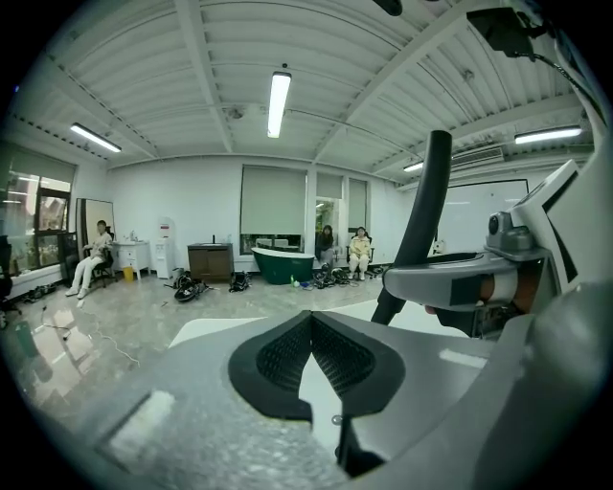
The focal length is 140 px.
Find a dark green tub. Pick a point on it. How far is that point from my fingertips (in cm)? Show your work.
Where the fingertips would meet: pixel (318, 308), depth: about 11.0 cm
Dark green tub: pixel (283, 263), depth: about 250.3 cm
Ahead = object depth - fingertip depth = 250.3 - 11.0 = 239.3 cm
Right of the fingertips: about -46.3 cm
Down from the fingertips: about 33.3 cm
Distance = sqrt(ahead^2 + right^2 + down^2) = sqrt(239.3^2 + (-46.3)^2 + 33.3^2) = 246.0 cm
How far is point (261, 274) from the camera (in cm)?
305.7
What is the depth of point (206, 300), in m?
1.71
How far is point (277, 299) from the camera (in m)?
2.03
